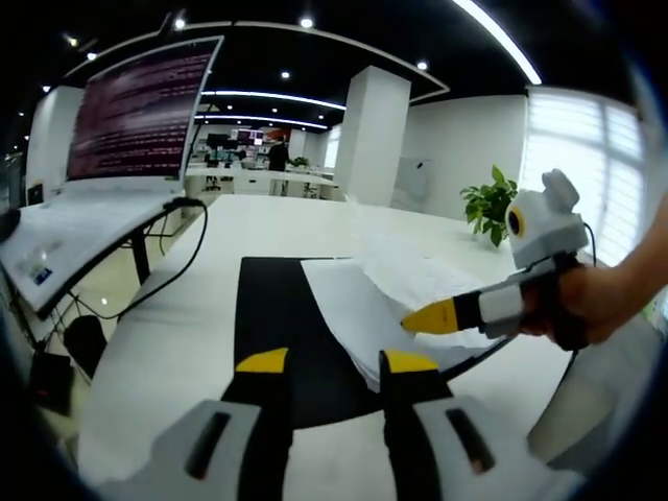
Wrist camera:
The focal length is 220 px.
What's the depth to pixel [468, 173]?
8.3 ft

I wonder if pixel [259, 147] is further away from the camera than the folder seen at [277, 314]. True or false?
true

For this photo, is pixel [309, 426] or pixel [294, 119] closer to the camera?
pixel [309, 426]

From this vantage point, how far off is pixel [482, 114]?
7.0 ft

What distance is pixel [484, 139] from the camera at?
7.2 ft

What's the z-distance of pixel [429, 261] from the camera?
1.6 ft

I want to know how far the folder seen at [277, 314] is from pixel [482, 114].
11.4 ft

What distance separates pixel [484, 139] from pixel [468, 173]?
1.9 ft

